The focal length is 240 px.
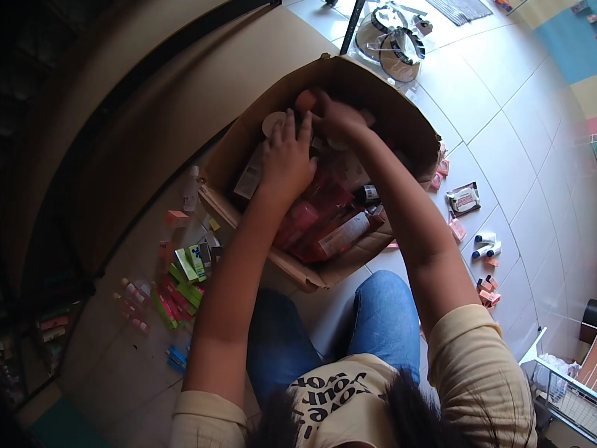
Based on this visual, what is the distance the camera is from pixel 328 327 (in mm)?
689

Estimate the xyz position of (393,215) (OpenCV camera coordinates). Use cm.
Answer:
(13.4, -1.2, 31.1)

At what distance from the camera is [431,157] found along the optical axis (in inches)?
14.49

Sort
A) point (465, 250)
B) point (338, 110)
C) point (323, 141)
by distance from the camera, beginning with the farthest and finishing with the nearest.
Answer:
point (465, 250)
point (323, 141)
point (338, 110)

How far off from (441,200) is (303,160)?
570mm

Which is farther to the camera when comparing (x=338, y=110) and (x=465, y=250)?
(x=465, y=250)

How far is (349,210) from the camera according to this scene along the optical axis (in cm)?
48.6

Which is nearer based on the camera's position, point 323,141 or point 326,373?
point 326,373

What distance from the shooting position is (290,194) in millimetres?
335

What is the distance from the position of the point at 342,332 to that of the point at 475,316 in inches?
22.51

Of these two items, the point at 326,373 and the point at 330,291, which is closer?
the point at 326,373

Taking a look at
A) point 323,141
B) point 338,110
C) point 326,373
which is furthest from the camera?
point 323,141

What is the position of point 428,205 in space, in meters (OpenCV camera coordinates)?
(0.174, -0.026, 0.281)

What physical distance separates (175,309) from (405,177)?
29.45 inches

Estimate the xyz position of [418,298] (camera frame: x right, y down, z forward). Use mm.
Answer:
(152, 97, 262)

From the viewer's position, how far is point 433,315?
222 millimetres

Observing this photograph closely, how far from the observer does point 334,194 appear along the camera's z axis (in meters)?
0.479

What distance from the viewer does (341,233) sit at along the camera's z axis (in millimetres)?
443

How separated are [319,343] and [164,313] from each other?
0.525 meters

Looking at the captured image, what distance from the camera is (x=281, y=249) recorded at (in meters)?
0.462

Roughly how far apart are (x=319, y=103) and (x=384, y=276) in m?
0.460

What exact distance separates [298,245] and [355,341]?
0.906 feet

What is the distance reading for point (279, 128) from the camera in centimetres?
38.0
